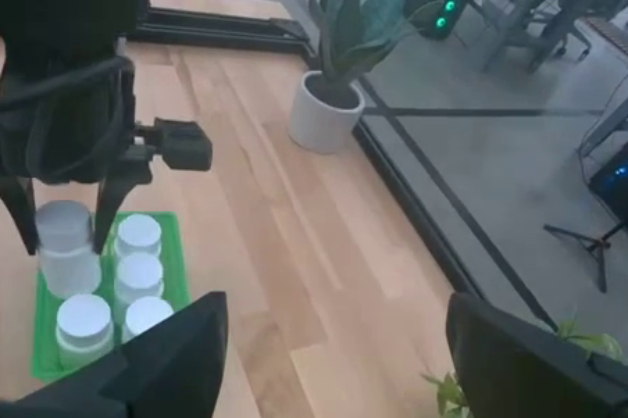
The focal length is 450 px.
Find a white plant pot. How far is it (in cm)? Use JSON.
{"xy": [321, 124], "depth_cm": 61.5}
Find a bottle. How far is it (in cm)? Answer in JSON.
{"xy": [67, 257], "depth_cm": 31.4}
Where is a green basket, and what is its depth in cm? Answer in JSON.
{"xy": [46, 367], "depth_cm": 34.0}
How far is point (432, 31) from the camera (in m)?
3.418
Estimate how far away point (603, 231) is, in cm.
256.2
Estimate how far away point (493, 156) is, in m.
2.685
